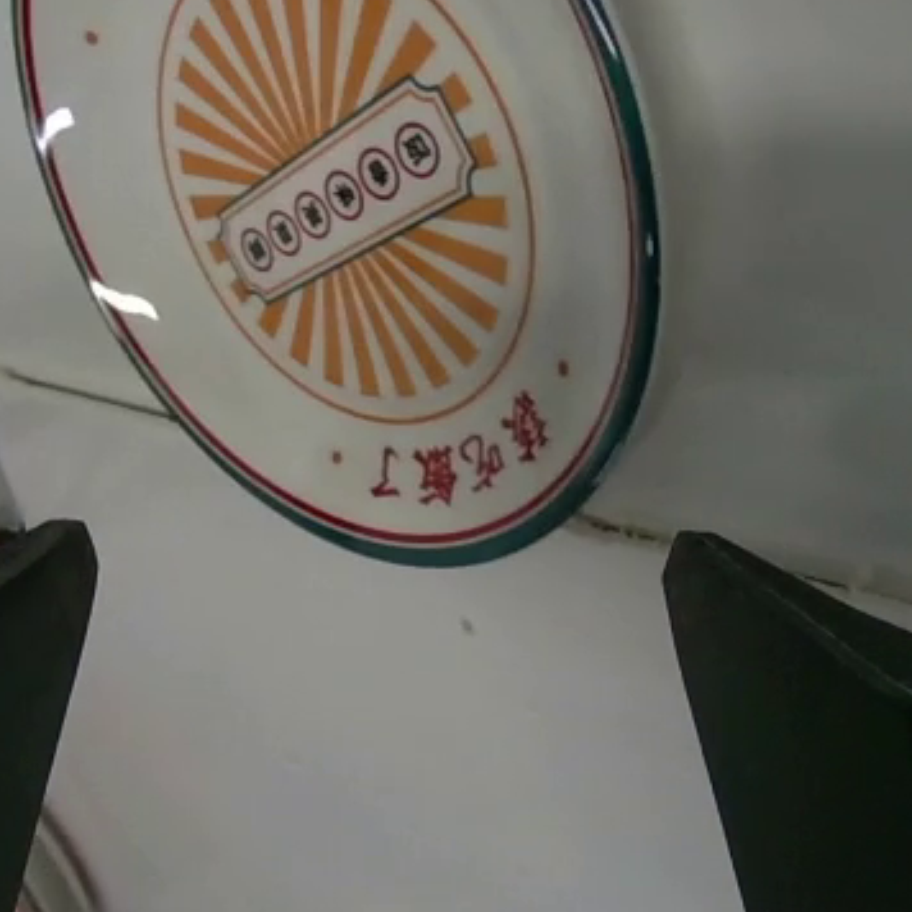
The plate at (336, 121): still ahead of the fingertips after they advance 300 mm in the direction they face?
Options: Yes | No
No
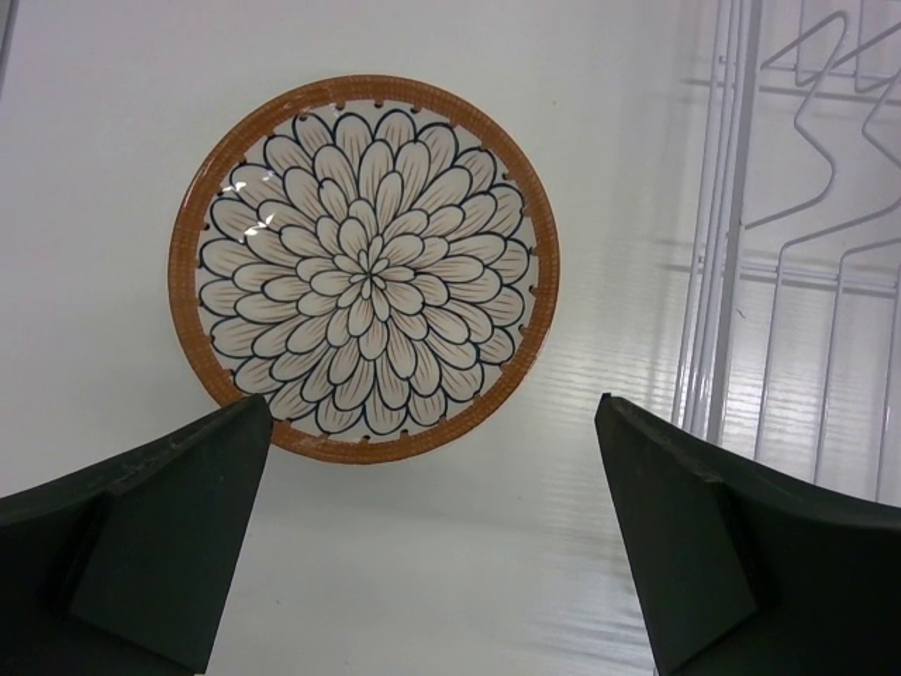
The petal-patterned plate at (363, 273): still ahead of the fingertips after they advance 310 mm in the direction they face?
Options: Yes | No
No
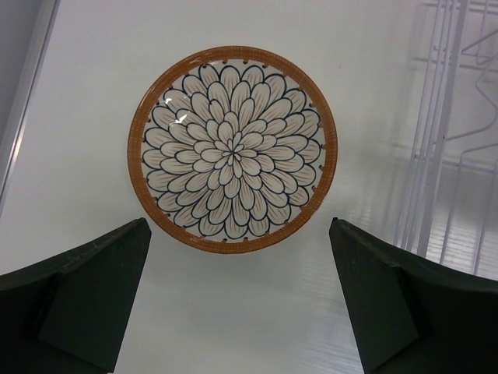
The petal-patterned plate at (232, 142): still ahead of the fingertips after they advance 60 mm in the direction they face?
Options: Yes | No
Yes
